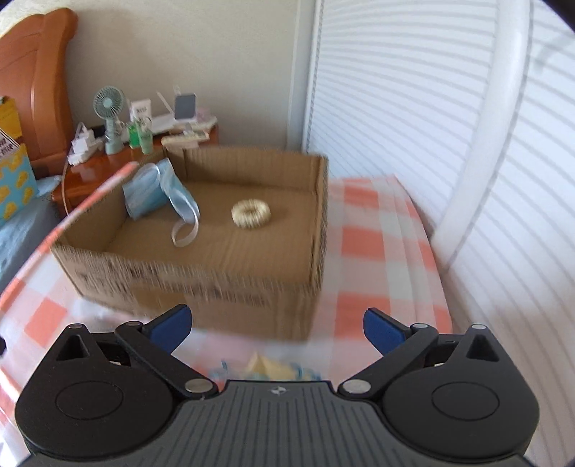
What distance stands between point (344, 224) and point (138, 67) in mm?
898

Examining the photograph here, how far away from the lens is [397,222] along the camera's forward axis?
1.202 ft

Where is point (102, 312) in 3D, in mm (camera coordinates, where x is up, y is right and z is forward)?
(-70, -186, 232)

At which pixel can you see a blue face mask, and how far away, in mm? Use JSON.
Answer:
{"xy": [158, 194], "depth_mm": 325}

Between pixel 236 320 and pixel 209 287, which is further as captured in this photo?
pixel 236 320

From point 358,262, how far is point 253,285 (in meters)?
0.169

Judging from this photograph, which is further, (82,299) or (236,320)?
(82,299)

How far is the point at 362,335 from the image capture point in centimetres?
23.0

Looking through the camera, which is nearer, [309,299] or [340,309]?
[309,299]

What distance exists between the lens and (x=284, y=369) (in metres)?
0.204

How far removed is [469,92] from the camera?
0.843 ft

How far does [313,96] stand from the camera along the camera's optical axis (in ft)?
2.777

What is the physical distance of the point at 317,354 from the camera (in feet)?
0.714

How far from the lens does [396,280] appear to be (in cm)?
28.3

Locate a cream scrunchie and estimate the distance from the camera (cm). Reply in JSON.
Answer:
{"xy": [251, 213], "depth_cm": 32.9}

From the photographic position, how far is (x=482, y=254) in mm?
262

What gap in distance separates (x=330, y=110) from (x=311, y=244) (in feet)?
2.015

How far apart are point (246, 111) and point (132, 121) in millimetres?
429

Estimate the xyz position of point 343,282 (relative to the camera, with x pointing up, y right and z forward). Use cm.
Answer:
(-3.9, 6.9, 27.9)
